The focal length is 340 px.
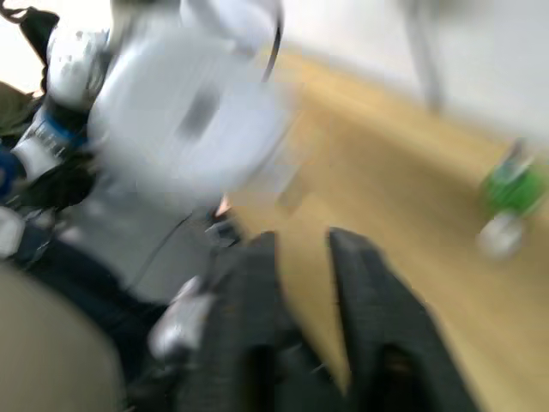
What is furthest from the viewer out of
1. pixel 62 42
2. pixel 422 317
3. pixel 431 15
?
pixel 431 15

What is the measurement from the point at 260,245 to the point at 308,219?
344mm

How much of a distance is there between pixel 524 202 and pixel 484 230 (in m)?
0.041

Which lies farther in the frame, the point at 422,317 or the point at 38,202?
the point at 38,202

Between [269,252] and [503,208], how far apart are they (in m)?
0.320

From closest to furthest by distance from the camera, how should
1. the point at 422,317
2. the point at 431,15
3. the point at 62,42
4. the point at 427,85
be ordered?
1. the point at 422,317
2. the point at 62,42
3. the point at 431,15
4. the point at 427,85

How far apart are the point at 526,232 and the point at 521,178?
48 mm

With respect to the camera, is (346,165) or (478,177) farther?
(346,165)

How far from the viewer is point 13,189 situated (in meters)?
0.299

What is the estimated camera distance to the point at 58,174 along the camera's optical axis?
328 millimetres

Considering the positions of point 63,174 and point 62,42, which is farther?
point 63,174

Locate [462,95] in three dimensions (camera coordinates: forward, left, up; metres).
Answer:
(0.383, -0.212, 0.126)

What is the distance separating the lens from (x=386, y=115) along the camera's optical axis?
0.450 m

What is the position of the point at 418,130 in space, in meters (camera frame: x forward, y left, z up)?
(0.413, -0.173, 0.093)

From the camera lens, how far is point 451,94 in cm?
39.7

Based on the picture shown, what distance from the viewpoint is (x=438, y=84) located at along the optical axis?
402mm

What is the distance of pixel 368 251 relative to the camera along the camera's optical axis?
8.1cm

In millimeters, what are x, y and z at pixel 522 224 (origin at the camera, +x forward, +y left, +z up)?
(306, -223, -16)

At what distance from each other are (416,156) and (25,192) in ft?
1.335

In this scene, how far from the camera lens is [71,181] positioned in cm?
33.9

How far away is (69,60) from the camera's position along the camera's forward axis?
10.53 inches

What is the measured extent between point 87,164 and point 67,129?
0.045 m

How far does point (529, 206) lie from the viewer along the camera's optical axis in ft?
0.995
